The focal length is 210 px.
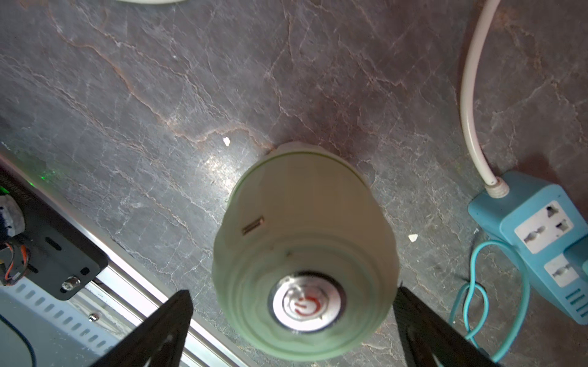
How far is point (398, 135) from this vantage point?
0.169 metres

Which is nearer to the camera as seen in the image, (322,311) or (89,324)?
(322,311)

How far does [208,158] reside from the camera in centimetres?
17.6

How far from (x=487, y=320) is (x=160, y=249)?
36.4 centimetres

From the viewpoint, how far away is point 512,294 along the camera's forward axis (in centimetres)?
22.3

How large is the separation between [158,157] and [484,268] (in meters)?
0.330

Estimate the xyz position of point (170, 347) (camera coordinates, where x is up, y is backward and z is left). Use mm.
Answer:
(-62, -82, 49)

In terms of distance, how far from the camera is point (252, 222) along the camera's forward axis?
0.248ft

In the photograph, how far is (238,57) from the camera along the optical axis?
15.2cm

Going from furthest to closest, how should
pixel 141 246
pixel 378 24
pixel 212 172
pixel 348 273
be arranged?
pixel 141 246 → pixel 212 172 → pixel 378 24 → pixel 348 273

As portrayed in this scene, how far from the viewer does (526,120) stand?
165 millimetres

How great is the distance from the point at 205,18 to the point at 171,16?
2.4 cm

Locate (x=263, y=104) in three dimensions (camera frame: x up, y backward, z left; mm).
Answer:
(57, -162, 22)

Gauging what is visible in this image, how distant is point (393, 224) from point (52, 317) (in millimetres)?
376

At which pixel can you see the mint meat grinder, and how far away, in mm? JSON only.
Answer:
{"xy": [302, 222], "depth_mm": 71}

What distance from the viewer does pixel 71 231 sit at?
0.195 meters

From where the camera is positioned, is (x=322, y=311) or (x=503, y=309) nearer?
(x=322, y=311)

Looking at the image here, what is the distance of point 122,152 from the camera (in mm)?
174
